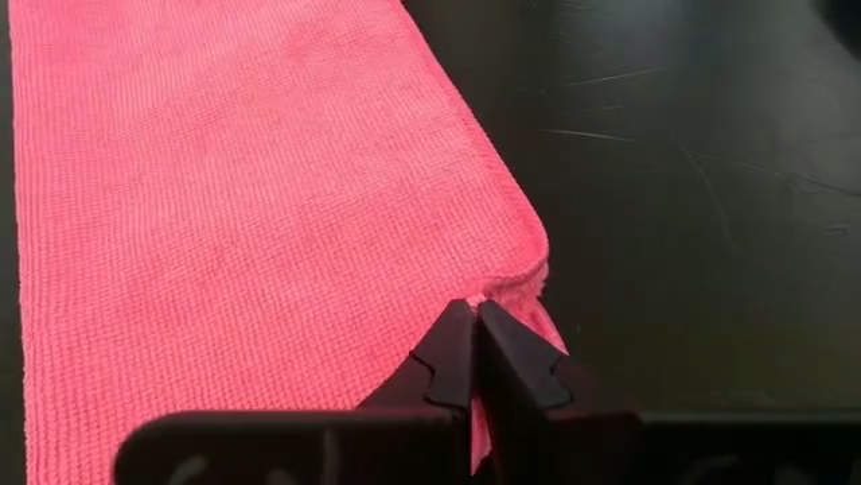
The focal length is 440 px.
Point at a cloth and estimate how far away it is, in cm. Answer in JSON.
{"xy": [267, 193], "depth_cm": 14.6}
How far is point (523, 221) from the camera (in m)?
0.14
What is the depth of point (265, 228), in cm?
14.0
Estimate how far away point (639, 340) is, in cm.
12.5
